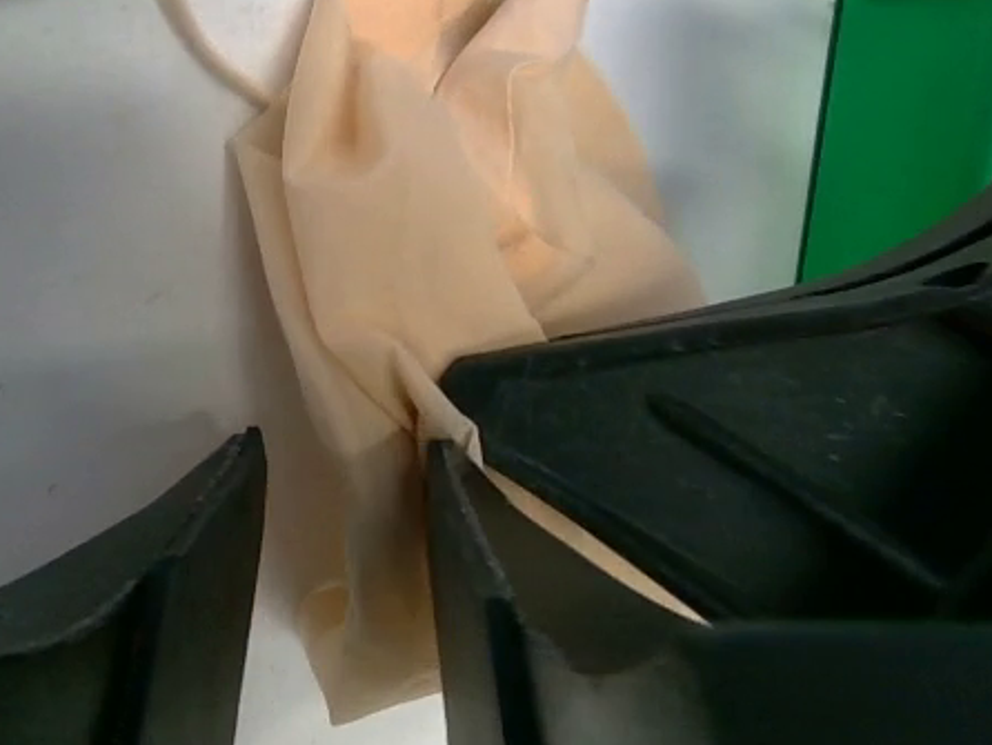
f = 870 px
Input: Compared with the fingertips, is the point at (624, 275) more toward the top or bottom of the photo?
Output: top
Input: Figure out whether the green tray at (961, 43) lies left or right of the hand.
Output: right
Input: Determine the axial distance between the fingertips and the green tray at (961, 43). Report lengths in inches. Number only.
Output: 7.1
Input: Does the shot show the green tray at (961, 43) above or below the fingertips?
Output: above
